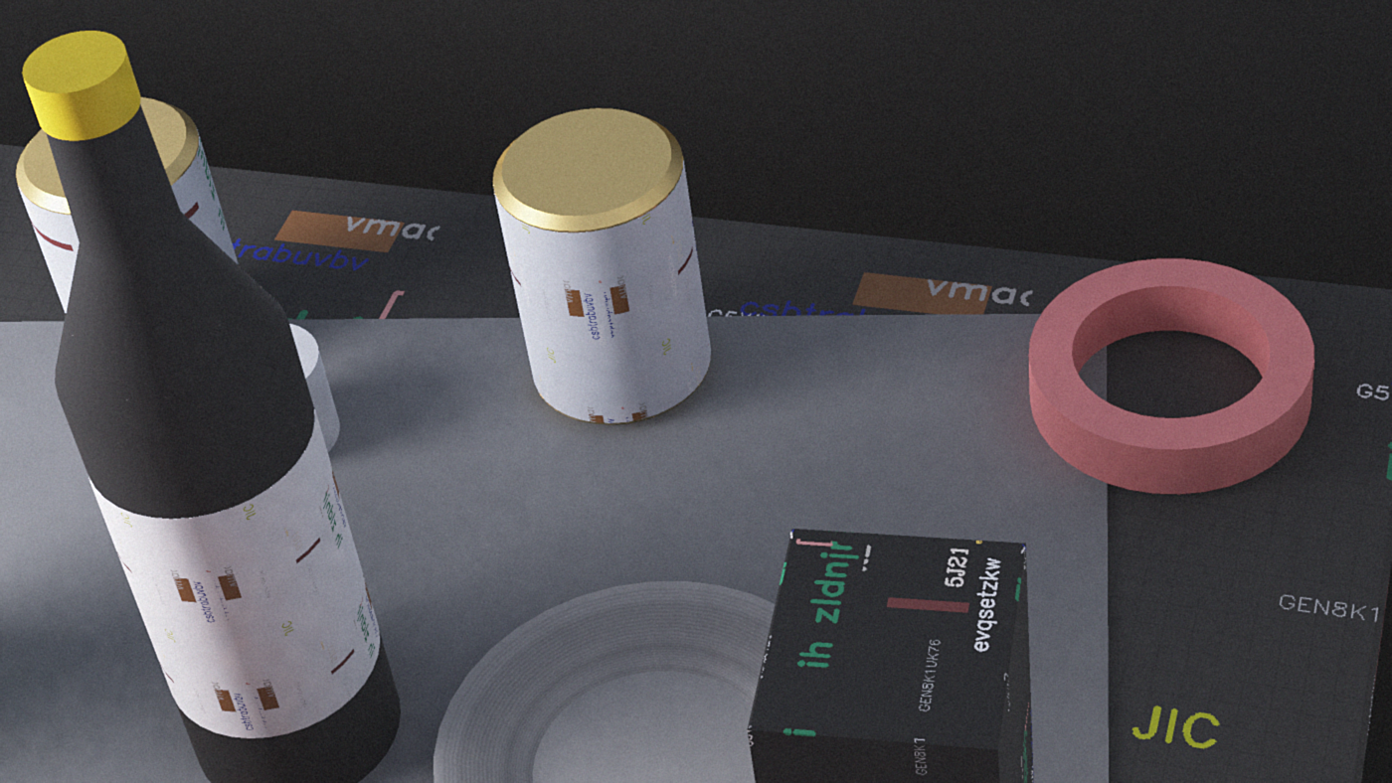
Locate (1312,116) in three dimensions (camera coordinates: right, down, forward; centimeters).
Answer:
(31.8, -14.2, 133.3)

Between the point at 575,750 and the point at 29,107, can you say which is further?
the point at 29,107

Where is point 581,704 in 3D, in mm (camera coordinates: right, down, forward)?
(-42, 114, 937)

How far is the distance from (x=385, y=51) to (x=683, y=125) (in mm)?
179

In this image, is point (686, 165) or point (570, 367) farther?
point (686, 165)

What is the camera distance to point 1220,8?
4.278ft

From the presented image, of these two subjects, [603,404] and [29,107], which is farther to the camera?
[29,107]

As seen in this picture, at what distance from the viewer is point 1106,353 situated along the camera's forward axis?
1046mm

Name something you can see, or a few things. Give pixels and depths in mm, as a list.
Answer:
- can (605, 264): 984 mm
- bottle (206, 454): 804 mm

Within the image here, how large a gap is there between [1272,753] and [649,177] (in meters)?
0.313

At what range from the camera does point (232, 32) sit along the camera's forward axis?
4.954ft

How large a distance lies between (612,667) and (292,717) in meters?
0.122

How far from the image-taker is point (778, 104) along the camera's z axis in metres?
1.430

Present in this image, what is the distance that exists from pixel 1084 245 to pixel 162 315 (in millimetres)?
757

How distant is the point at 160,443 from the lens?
0.797 m

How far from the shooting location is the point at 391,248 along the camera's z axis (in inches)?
45.21

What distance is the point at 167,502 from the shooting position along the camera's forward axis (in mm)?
815

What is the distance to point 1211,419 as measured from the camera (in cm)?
97.9
